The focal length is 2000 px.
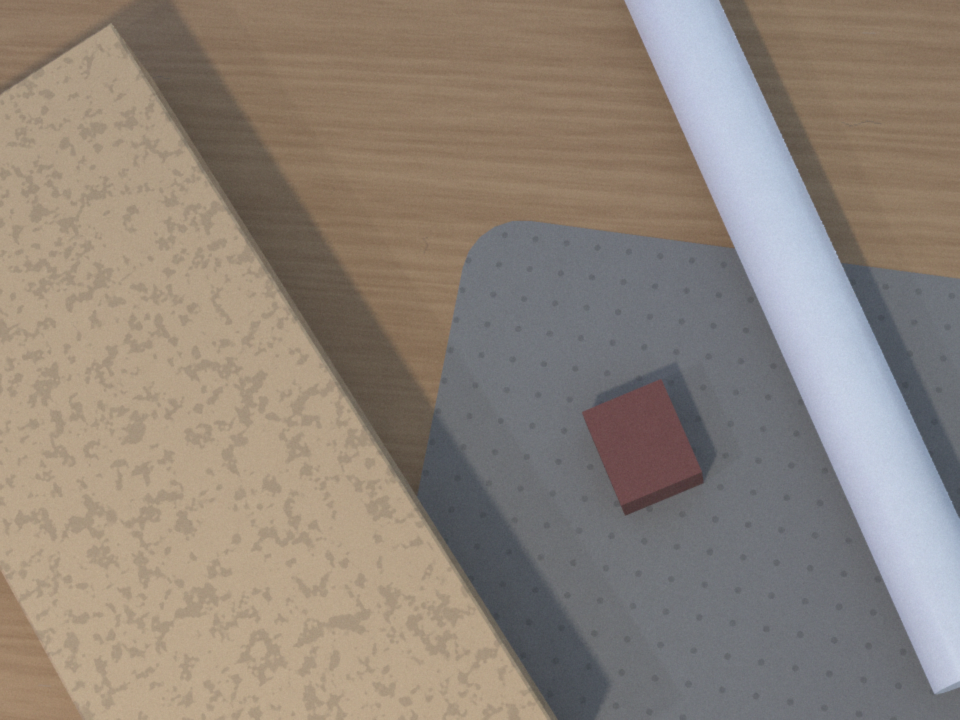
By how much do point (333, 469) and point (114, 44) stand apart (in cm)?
14.3

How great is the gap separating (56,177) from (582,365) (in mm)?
158

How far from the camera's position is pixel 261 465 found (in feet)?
1.743

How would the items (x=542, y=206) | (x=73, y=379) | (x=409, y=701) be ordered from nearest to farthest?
(x=409, y=701) < (x=73, y=379) < (x=542, y=206)

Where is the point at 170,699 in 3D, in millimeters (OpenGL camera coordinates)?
(-80, -88, -518)

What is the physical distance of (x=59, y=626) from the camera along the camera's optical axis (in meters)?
0.527

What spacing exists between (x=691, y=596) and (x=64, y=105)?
22.4cm

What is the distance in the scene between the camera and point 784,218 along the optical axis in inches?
21.49

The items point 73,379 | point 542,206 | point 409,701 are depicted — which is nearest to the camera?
point 409,701

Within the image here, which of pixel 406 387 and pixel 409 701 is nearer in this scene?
pixel 409 701

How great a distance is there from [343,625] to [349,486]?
0.120 feet

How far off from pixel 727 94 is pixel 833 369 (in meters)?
0.085

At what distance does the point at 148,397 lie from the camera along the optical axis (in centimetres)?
54.1

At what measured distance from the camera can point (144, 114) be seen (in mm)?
564

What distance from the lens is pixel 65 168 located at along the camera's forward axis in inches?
22.15

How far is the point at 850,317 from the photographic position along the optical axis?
538 millimetres

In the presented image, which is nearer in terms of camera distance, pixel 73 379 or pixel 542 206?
pixel 73 379

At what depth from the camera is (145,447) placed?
0.537m

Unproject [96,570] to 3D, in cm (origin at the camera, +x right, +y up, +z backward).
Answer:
(-10.2, -5.6, -53.0)

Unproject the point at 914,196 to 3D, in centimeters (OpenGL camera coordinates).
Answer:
(12.4, 4.7, -56.9)

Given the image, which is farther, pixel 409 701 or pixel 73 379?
pixel 73 379

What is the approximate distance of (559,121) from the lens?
1.938ft

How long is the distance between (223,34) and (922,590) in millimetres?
269
